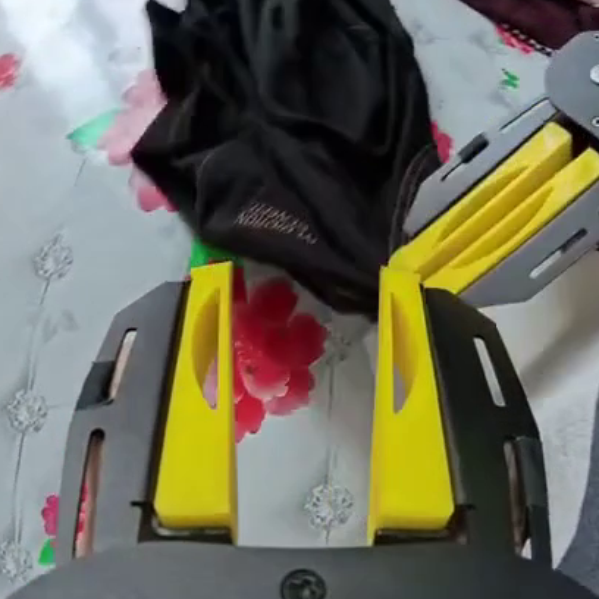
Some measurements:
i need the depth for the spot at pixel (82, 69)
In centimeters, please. Roughly 40.7 centimeters
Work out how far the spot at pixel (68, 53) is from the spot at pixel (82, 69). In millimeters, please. Roughly 47 millimeters
